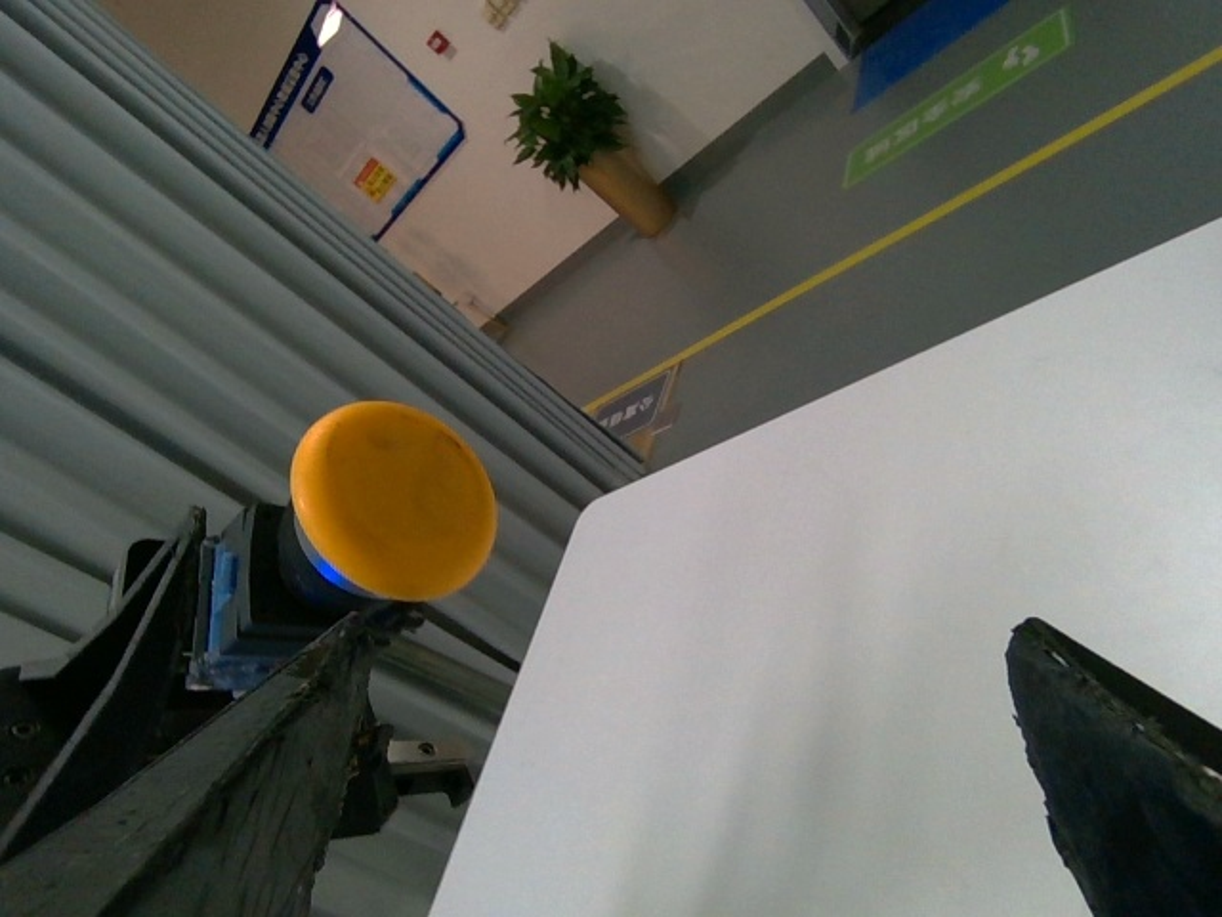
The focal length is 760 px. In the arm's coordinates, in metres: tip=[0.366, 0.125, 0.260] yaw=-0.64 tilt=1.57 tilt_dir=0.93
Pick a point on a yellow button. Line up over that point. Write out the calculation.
Yellow button: at (392, 501)
Going straight down, the gripper lands: below the image
Offset right in the image ≈ -0.033 m
Offset up in the image ≈ 0.036 m
Image right, in the arm's axes = (cos(yaw), sin(yaw)) = (cos(-0.64), sin(-0.64)) = (0.802, -0.597)
Image up, in the arm's axes = (-sin(yaw), cos(yaw)) = (0.597, 0.802)
Move = offset right × image right + offset up × image up = -0.033 × (0.802, -0.597) + 0.036 × (0.597, 0.802) = (-0.005, 0.049) m
Goal = tip + move = (0.366, 0.125) + (-0.005, 0.049) = (0.361, 0.174) m
Distance to move = √((-0.005)² + 0.049²) = 0.049 m
Already lined up (within 0.02 m)? 0.049 ≥ 0.02, so no
